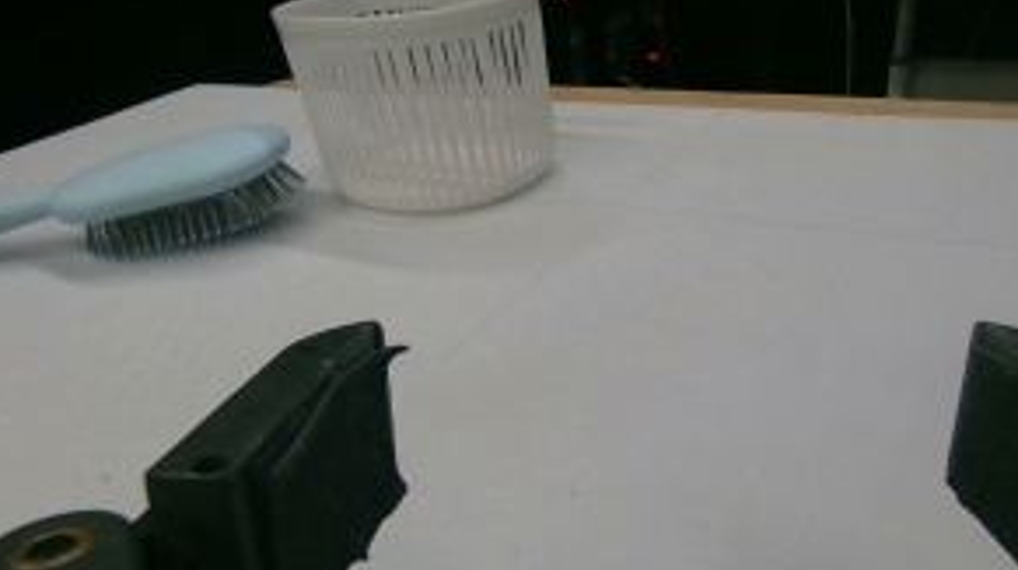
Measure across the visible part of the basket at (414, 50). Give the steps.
True size ≈ 11.6 cm
Opposite edges: (299, 82), (542, 53)
Size in pixels = √((542 - 299)² + (82 - 53)²) = 245 px
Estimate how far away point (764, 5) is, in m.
1.66
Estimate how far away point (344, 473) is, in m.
0.08
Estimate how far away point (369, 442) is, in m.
0.09
